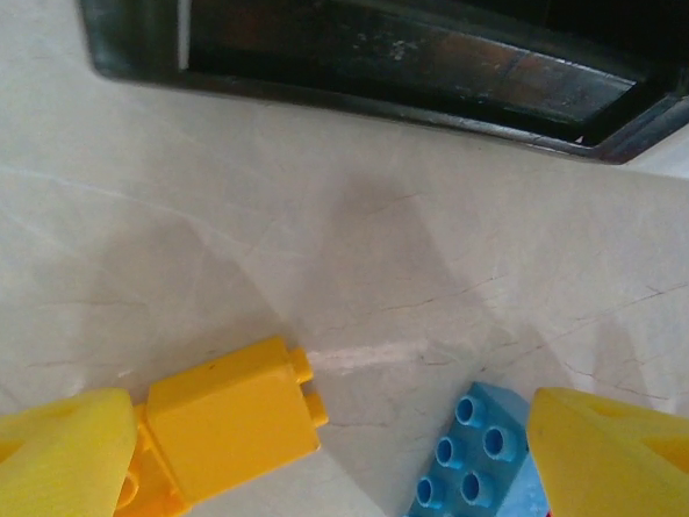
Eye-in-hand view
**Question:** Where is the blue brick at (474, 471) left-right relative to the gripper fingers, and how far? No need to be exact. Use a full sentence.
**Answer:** The lateral offset of the blue brick at (474, 471) from the gripper fingertips is 4 centimeters right.

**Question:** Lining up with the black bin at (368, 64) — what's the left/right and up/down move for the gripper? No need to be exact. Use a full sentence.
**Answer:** Along its own axes, the gripper should go toward the black bin at (368, 64) by 1 centimeter right and 6 centimeters up.

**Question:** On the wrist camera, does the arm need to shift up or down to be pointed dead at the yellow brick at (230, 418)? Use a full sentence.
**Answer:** The gripper, to aim squarely at the yellow brick at (230, 418), must move in the image down.

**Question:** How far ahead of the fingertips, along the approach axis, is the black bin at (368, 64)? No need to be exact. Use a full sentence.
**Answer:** Along the tool axis, the black bin at (368, 64) sits beyond the tool tip by 2 centimeters.

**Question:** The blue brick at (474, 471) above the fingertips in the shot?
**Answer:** No.

